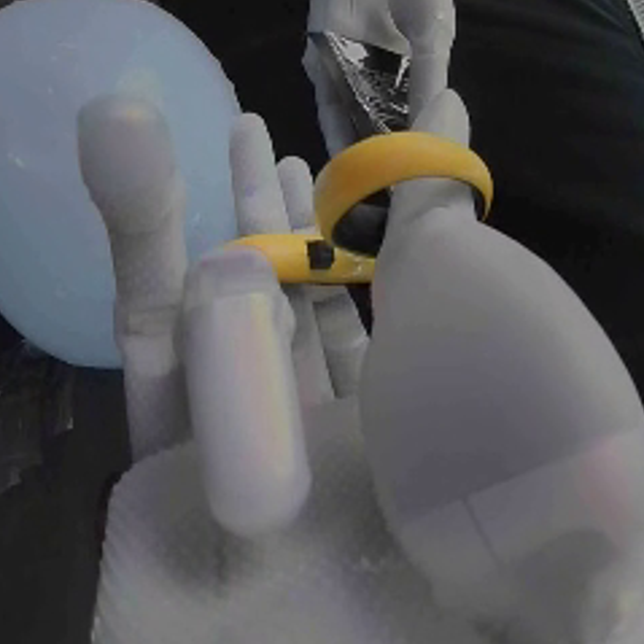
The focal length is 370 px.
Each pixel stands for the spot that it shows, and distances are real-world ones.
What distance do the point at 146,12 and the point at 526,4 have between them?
127.7cm

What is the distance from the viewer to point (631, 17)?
3.036 ft

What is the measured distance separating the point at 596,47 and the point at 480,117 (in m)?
0.677

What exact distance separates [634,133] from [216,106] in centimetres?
138.8

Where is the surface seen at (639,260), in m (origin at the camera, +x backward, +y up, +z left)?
(-0.820, 0.106, -0.958)

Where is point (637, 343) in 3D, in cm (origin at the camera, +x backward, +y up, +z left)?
(-79.3, -9.9, -88.7)

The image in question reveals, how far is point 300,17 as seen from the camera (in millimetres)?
791

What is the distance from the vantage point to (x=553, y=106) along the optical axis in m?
0.843

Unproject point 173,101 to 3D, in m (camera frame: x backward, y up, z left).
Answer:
(-0.151, 0.077, 0.072)

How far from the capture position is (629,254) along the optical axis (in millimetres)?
819

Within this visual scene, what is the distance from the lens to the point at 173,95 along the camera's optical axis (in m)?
0.151

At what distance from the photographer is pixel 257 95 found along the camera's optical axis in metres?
0.766

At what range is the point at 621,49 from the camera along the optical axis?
2.950 feet

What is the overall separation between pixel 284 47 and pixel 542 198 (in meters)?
0.747

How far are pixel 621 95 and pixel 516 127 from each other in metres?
0.568

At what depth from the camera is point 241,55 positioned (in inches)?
30.35

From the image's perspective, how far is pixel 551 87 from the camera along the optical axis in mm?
850
